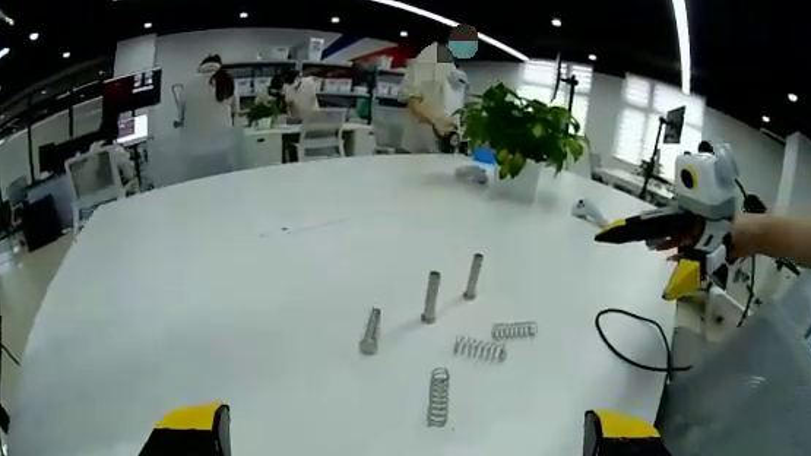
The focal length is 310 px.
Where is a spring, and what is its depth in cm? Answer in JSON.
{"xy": [487, 351], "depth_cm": 29.3}
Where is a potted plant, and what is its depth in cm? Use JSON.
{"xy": [529, 133], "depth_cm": 71.8}
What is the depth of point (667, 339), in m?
0.312
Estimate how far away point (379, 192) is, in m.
0.756
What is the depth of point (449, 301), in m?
0.366
